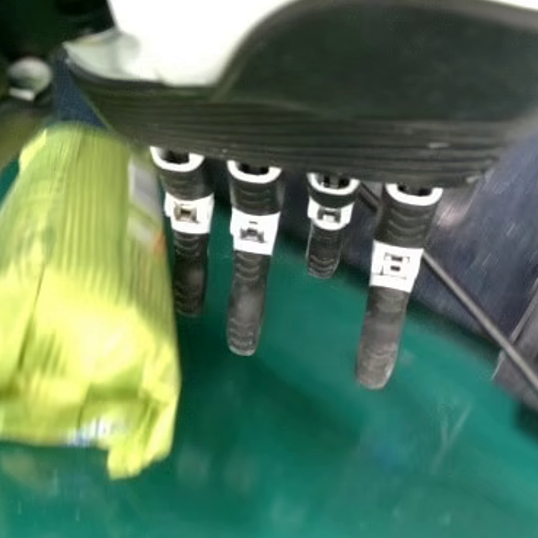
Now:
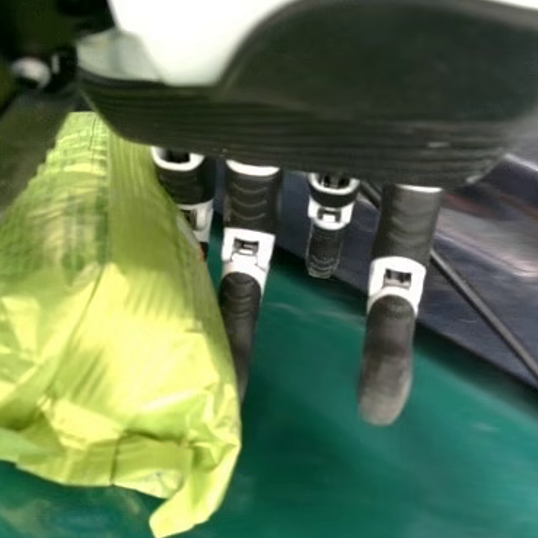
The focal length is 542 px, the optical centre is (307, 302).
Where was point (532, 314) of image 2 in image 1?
[455, 254]
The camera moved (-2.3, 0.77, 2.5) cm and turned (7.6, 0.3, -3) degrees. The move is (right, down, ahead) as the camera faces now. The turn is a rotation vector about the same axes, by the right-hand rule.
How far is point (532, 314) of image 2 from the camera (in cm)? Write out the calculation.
Match in image 1: (455, 254)
Lens distortion: too large to triangulate
Depth ~ 18.4 cm
